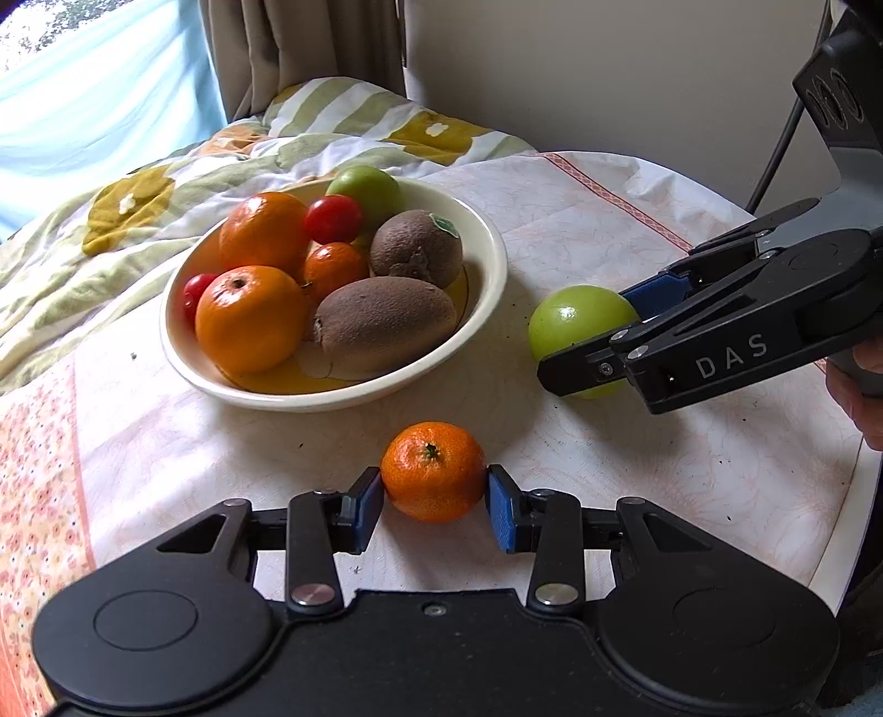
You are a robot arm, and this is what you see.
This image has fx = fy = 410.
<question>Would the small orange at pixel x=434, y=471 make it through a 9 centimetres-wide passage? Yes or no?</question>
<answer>Yes</answer>
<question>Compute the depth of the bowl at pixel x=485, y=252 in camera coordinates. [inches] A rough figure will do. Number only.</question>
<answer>9</answer>
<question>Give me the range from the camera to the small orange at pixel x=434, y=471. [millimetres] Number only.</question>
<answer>133</answer>
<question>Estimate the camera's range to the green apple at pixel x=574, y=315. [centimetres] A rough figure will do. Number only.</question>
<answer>17</answer>
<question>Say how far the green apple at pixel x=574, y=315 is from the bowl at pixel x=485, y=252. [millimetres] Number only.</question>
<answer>75</answer>
